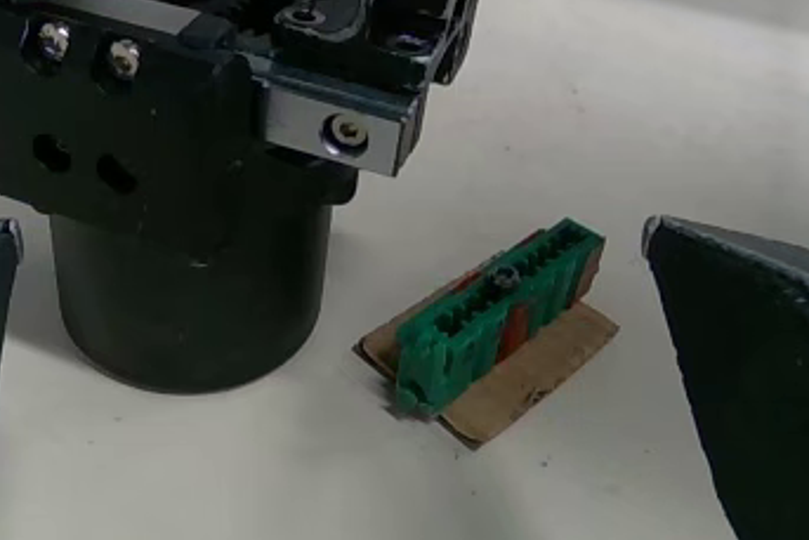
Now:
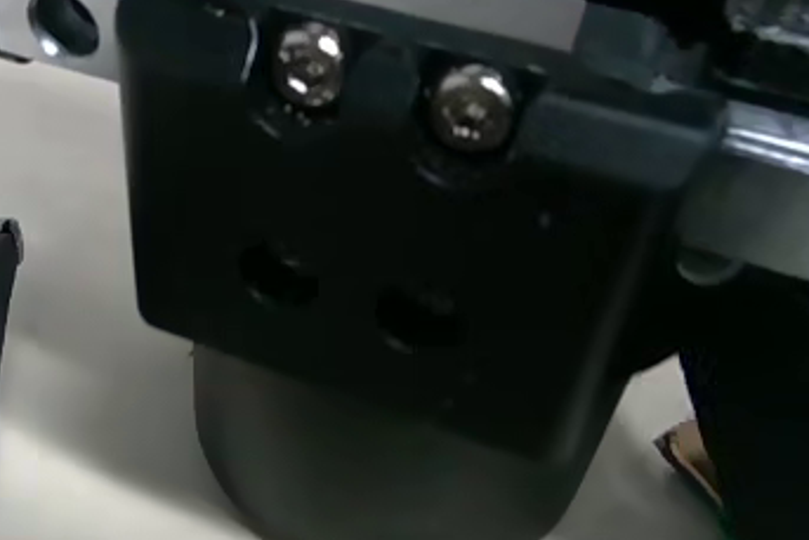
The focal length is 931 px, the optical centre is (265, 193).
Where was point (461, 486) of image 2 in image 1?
[196, 305]
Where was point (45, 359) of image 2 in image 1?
out of view
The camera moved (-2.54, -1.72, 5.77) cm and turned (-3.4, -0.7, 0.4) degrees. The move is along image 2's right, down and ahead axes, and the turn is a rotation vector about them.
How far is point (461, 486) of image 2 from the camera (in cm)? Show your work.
Same point in image 1: (196, 305)
Lens distortion: small
Without the rotation = (196, 305) rotated by (3.4, 0.7, -0.4) degrees = (208, 250)
Parallax in x = 208 - 461 = -253 px
Pixels from centre = 208 - 265 = -57 px
Depth = (focal length * move right - pixels from centre * move ahead) / parallax = (931 * (-2.54) - (-57) * 5.77) / (-253) = (-2364.74 - (-328.89)) / (-253) = -2035.85 / (-253) = 8.0 cm
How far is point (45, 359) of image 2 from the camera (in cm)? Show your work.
Same point in image 1: out of view, so can't triangulate
Depth ≈ 11.4 cm
